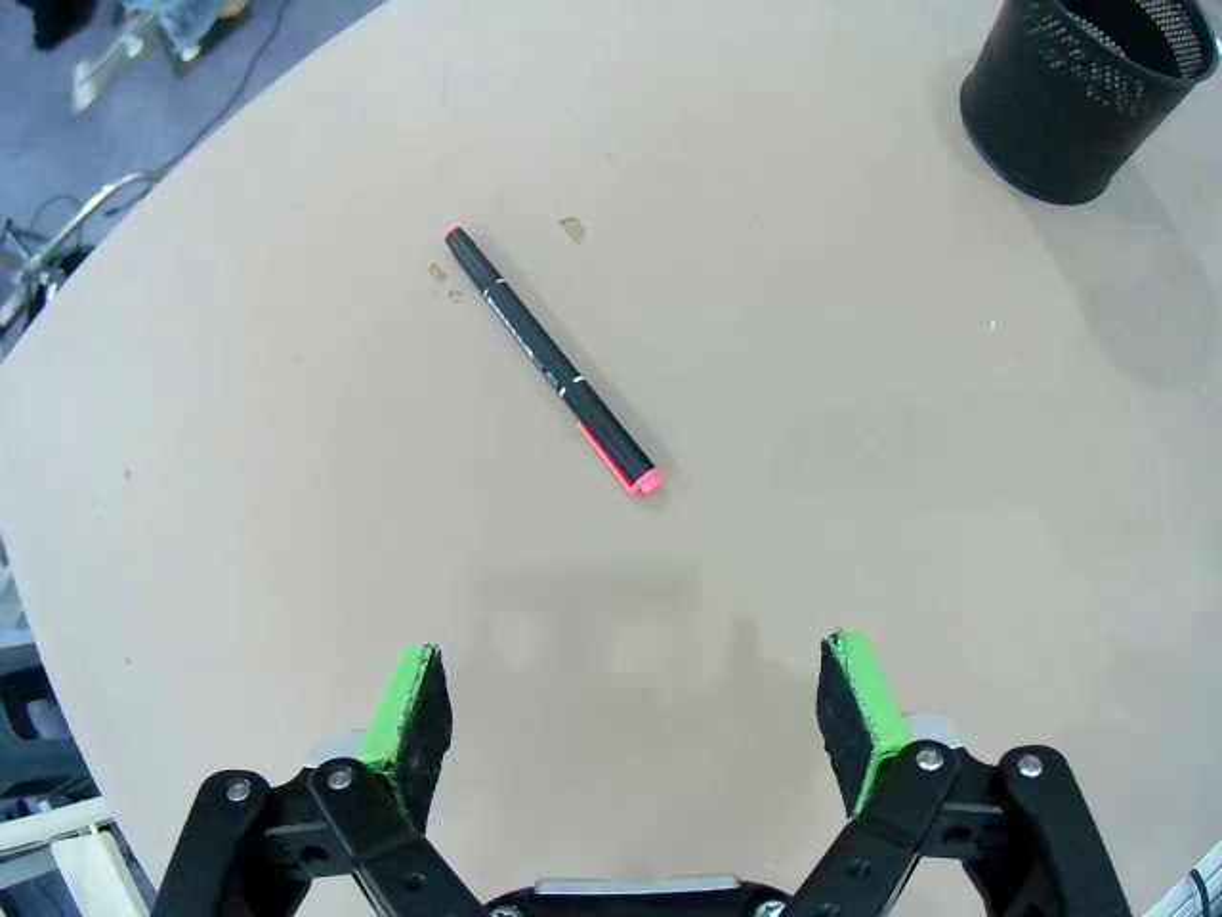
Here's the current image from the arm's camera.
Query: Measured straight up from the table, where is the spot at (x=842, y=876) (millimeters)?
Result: roughly 168 mm
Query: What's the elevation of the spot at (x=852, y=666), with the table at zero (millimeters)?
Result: roughly 115 mm
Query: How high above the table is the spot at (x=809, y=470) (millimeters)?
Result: roughly 0 mm
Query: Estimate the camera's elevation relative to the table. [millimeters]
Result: roughly 248 mm
